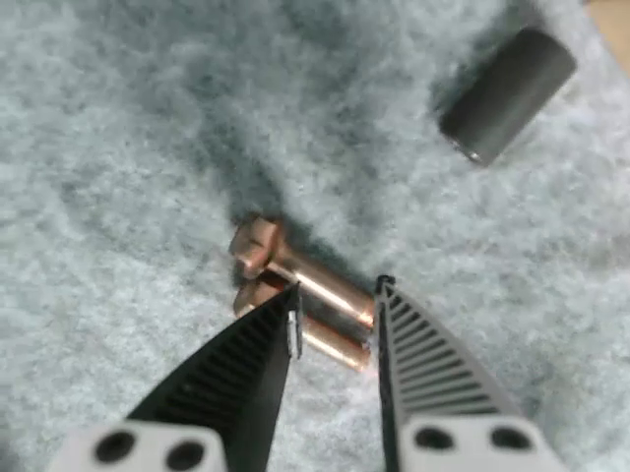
Report the point-to-point distance between the spot at pixel [590, 310] and the bolts @ [321, 282]. Measure in centimeters. I'd say 10.6cm.
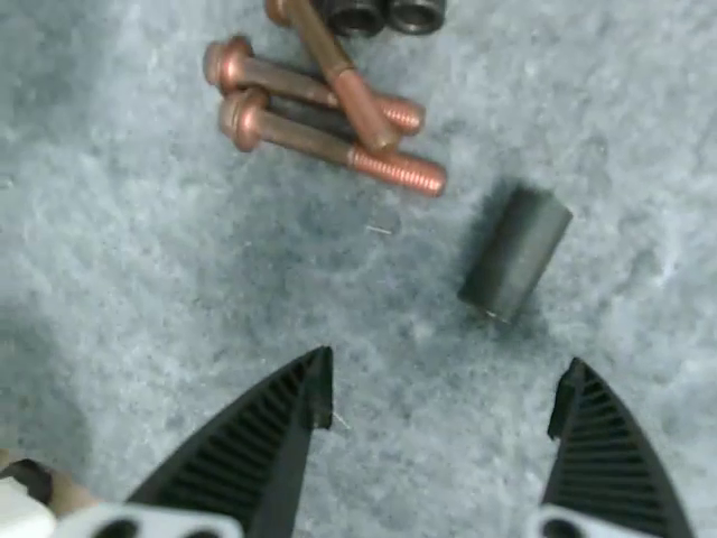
Report the point-to-point distance between the lone sleeve @ [515, 252] and the spot at pixel [9, 425]. Measure in centimeters. I'd say 19.7cm.
